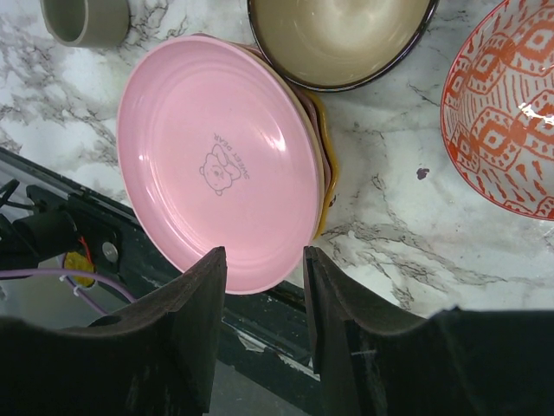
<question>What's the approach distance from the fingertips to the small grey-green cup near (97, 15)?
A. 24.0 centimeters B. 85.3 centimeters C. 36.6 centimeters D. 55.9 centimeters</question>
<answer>A</answer>
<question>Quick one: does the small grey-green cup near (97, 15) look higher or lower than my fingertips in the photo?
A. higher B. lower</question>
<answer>A</answer>
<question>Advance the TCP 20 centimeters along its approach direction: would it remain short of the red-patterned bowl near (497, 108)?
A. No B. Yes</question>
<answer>A</answer>
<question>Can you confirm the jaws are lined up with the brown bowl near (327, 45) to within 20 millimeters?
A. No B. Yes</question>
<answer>A</answer>
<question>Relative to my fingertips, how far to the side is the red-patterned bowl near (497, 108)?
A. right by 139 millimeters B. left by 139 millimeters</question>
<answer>A</answer>
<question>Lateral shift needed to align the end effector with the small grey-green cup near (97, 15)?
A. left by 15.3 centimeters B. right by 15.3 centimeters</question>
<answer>A</answer>
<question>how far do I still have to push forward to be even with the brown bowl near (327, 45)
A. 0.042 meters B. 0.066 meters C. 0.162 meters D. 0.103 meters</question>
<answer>C</answer>
